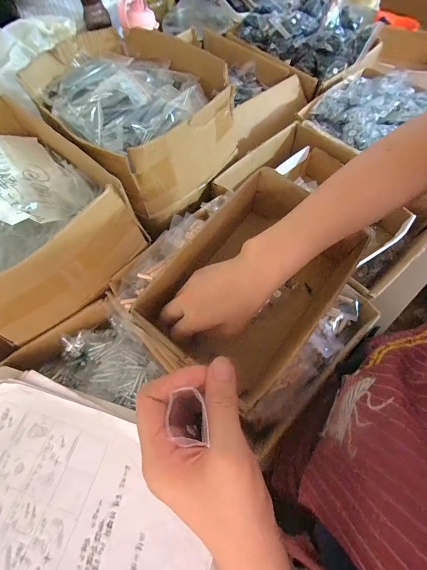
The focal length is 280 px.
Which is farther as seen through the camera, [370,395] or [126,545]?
[126,545]

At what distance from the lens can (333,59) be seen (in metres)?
0.627

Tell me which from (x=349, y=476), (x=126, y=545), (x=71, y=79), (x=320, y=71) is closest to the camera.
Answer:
(x=349, y=476)

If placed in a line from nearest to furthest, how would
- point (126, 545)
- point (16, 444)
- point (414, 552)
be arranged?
point (414, 552) → point (126, 545) → point (16, 444)

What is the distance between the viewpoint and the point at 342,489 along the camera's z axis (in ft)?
0.725

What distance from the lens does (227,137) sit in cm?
52.5

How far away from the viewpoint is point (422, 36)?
0.775 m

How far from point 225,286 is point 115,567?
0.288 metres

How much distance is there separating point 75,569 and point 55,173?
0.499 m

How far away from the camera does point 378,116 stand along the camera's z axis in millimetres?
533

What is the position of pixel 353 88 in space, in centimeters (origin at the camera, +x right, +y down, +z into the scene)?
(29.6, -41.4, 59.7)

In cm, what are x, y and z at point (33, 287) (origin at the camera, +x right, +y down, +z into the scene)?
(-21.4, 0.3, 33.7)

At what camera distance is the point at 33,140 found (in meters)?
0.475

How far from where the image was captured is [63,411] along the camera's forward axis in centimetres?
33.4

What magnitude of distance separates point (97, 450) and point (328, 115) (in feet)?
2.274

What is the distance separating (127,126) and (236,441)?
0.467 m

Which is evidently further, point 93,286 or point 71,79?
point 71,79

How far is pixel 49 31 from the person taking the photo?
65.3 cm

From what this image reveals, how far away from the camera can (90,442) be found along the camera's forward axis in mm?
320

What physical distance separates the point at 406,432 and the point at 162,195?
16.71 inches

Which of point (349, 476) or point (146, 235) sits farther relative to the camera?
point (146, 235)

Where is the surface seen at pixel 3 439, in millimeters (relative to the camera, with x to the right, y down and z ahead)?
(-242, 178, 326)

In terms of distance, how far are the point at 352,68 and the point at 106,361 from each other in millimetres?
790
